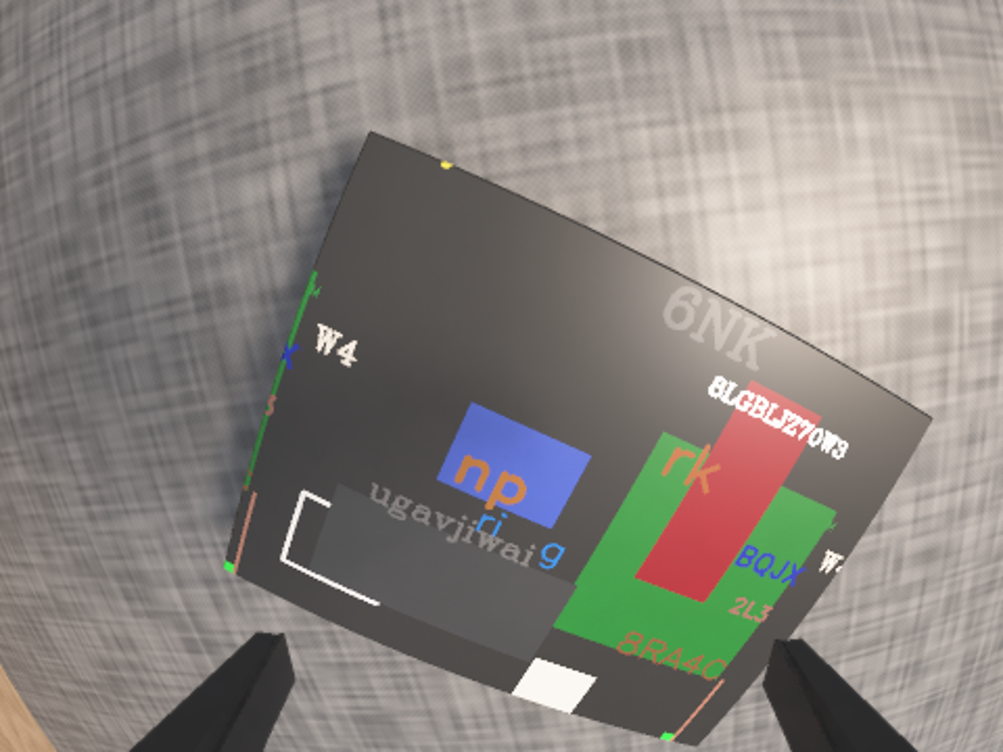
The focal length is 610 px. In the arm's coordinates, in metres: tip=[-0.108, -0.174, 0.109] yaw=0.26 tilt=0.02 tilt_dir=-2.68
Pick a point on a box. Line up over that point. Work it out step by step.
Box: at (552, 456)
Going straight down, the gripper lands at: (538, 445)
Offset right in the picture ≈ 0.004 m
Offset up in the picture ≈ -0.003 m
Picture right, in the arm's axes = (cos(yaw), sin(yaw)) = (cos(0.26), sin(0.26)) = (0.966, 0.257)
Picture up, in the arm's axes = (-sin(yaw), cos(yaw)) = (-0.257, 0.966)
Move = offset right · picture right + offset up · picture up = 0.004 · (0.966, 0.257) + (-0.003) · (-0.257, 0.966) = (0.005, -0.002) m
Goal = tip + move = (-0.108, -0.174) + (0.005, -0.002) = (-0.103, -0.176) m
Length of the move = √(0.005² + (-0.002)²) = 0.005 m
Already lined up (within 0.02 m)? 0.005 < 0.02, so yes
